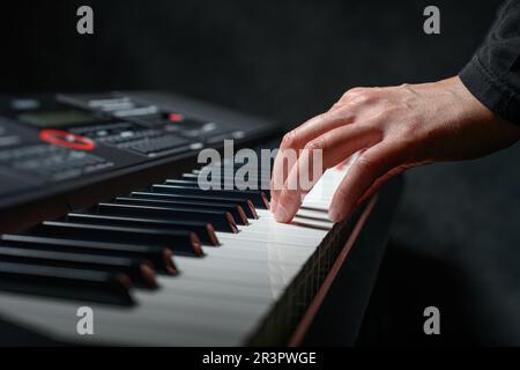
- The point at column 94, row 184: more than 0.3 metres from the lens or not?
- yes
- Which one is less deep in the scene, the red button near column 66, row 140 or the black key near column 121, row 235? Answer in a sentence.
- Between the red button near column 66, row 140 and the black key near column 121, row 235, the one more in the foreground is the black key.
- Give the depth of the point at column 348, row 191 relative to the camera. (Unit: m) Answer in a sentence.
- The depth of the point at column 348, row 191 is 0.487 metres.
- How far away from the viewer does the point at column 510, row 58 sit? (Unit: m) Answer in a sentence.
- The estimated depth of the point at column 510, row 58 from the camera is 0.518 metres.
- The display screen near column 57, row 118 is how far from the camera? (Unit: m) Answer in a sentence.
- From where the picture was taken, the display screen near column 57, row 118 is about 0.582 metres away.
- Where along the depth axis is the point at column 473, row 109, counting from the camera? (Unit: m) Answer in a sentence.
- From where the picture was taken, the point at column 473, row 109 is about 0.516 metres away.
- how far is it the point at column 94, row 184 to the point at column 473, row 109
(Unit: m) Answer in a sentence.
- Taking depth into account, the point at column 94, row 184 and the point at column 473, row 109 are 0.216 metres apart.
